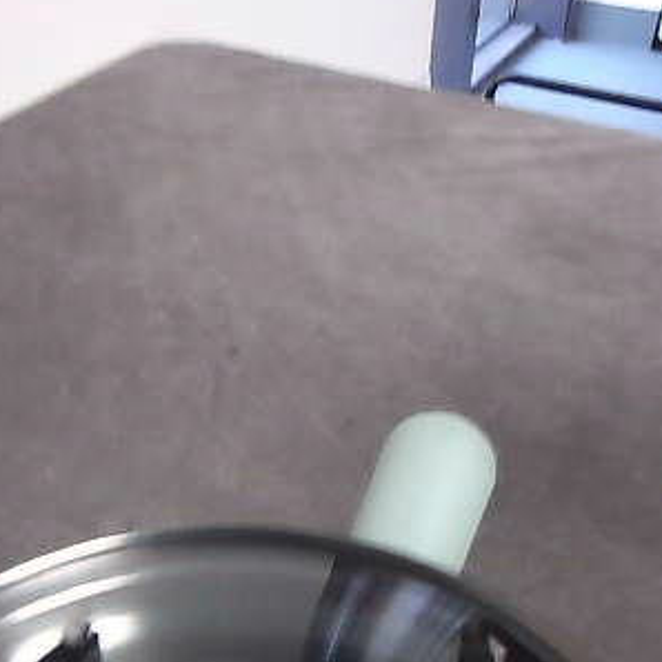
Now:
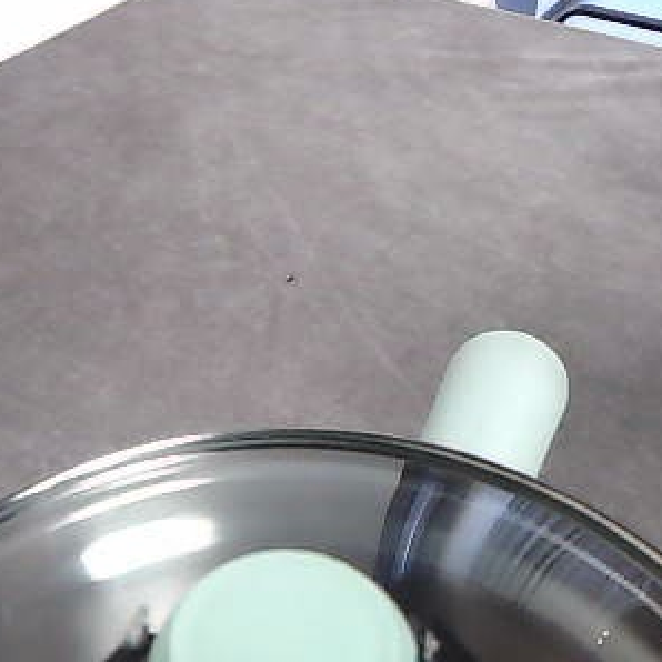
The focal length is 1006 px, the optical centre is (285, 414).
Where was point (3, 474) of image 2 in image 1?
out of view
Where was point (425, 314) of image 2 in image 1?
[363, 384]
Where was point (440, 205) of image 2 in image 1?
[376, 277]
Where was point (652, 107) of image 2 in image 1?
[574, 179]
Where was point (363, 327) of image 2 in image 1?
[304, 399]
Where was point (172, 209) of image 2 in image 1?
[116, 288]
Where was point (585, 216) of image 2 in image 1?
[514, 285]
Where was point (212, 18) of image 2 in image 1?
[153, 100]
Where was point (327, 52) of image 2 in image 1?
[265, 131]
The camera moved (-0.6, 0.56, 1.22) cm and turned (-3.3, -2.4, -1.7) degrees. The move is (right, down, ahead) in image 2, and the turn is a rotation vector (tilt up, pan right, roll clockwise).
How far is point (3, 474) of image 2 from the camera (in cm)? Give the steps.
Match in image 1: out of view, so can't triangulate
Estimated depth ≈ 38.5 cm
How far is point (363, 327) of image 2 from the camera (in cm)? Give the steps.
Match in image 1: (304, 399)
Lens distortion: small
Without the rotation = (304, 399) rotated by (3.3, 2.4, 1.7) degrees = (348, 342)
Parallax in x = 348 - 363 = -15 px
Pixels from centre = 348 - 285 = 63 px
Depth = (focal length · move right - pixels from centre · move ahead) / parallax = (1006 · (-0.6) - 63 · 1.22) / (-15) = (-603.6 - 76.86) / (-15) = -680.46 / (-15) = 45.4 cm
